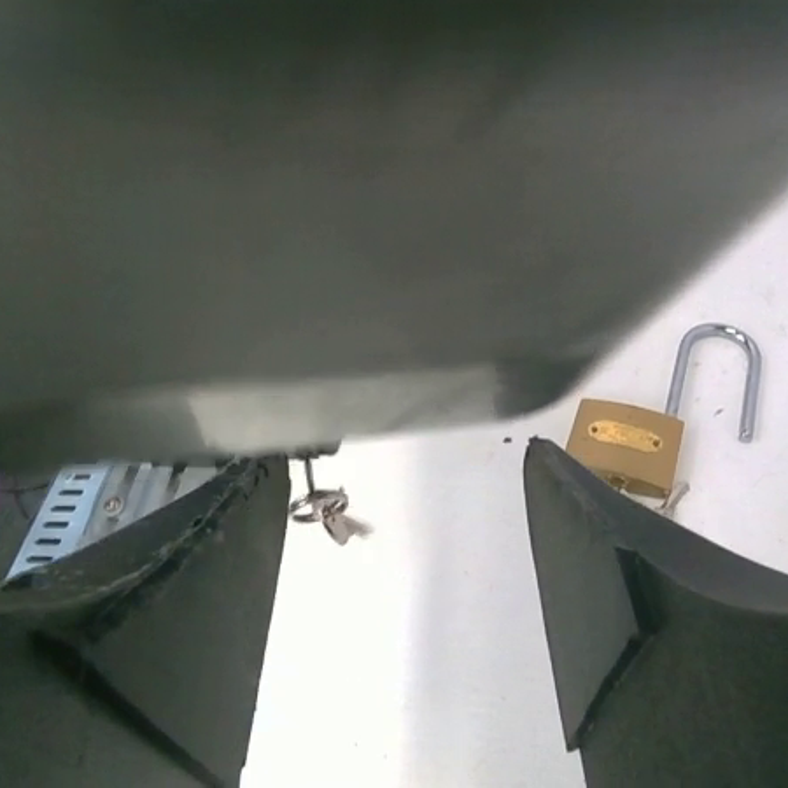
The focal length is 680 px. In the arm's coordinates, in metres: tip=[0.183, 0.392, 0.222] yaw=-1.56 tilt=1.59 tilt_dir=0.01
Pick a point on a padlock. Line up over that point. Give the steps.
Padlock: pixel (627, 445)
Where the gripper would land: (485, 705)
Gap right in the picture ~ 0.083 m
Gap up in the picture ~ 0.119 m
Picture right, in the arm's axes = (cos(yaw), sin(yaw)) = (cos(-1.56), sin(-1.56)) = (0.011, -1.000)
Picture up, in the arm's axes = (-sin(yaw), cos(yaw)) = (1.000, 0.011)
Move = gap right * picture right + gap up * picture up = 0.083 * (0.011, -1.000) + 0.119 * (1.000, 0.011) = (0.120, -0.082) m
Target = tip + move = (0.183, 0.392) + (0.120, -0.082) = (0.303, 0.310) m
Length of the move = sqrt(0.120**2 + (-0.082)**2) = 0.145 m
Lined up before the move (within 0.02 m)? 0.145 >= 0.02, so no
